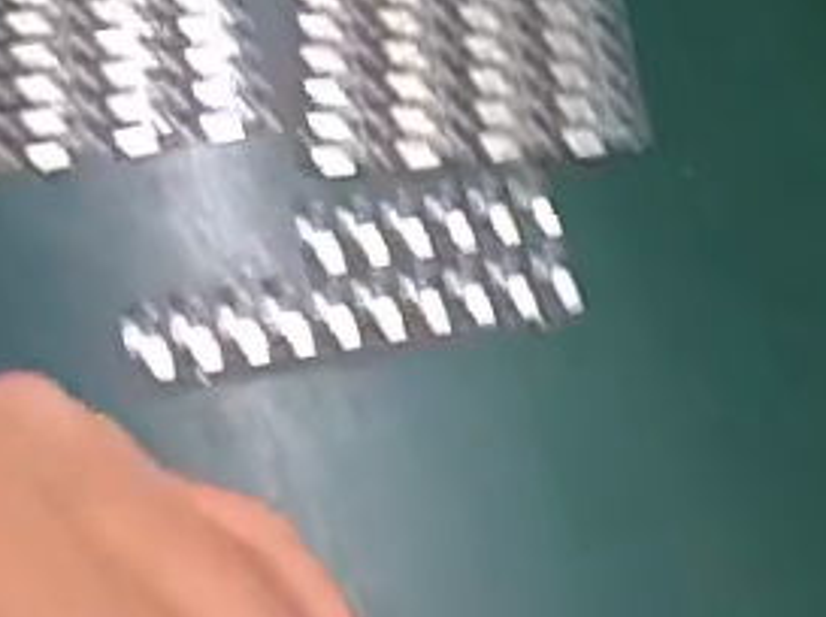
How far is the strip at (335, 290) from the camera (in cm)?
38.6
